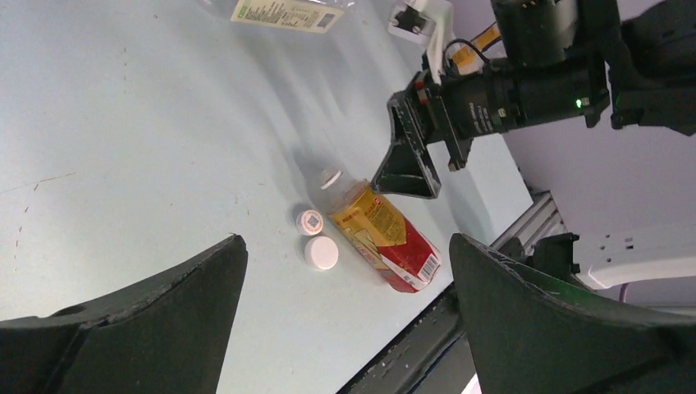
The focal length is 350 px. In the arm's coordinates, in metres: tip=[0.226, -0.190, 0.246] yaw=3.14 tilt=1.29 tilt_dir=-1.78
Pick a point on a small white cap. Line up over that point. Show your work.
Small white cap: pixel (320, 249)
Spot straight below the gripper: (206, 285)
Offset right in the picture ≈ 0.119 m
Offset up in the picture ≈ 0.045 m
Picture right, in the arm's axes = (cos(yaw), sin(yaw)) = (cos(3.14), sin(3.14)) = (-1.000, 0.002)
Picture up, in the arm's axes = (-sin(yaw), cos(yaw)) = (-0.002, -1.000)
Move = offset right * picture right + offset up * picture up = 0.119 * (-1.000, 0.002) + 0.045 * (-0.002, -1.000) = (-0.119, -0.045) m
Goal = tip + move = (0.226, -0.190) + (-0.119, -0.045) = (0.107, -0.235) m
Distance to move = sqrt((-0.119)^2 + (-0.045)^2) = 0.127 m
Lined up before the move (within 0.02 m)? 0.127 >= 0.02, so no
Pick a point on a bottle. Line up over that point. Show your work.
Bottle: pixel (395, 248)
Spot straight below the gripper: (206, 285)
Offset right in the picture ≈ 0.192 m
Offset up in the picture ≈ 0.047 m
Picture right, in the arm's axes = (cos(yaw), sin(yaw)) = (cos(3.14), sin(3.14)) = (-1.000, 0.002)
Picture up, in the arm's axes = (-sin(yaw), cos(yaw)) = (-0.002, -1.000)
Move = offset right * picture right + offset up * picture up = 0.192 * (-1.000, 0.002) + 0.047 * (-0.002, -1.000) = (-0.192, -0.047) m
Goal = tip + move = (0.226, -0.190) + (-0.192, -0.047) = (0.034, -0.237) m
Distance to move = sqrt((-0.192)^2 + (-0.047)^2) = 0.198 m
Lined up before the move (within 0.02 m)? 0.198 >= 0.02, so no
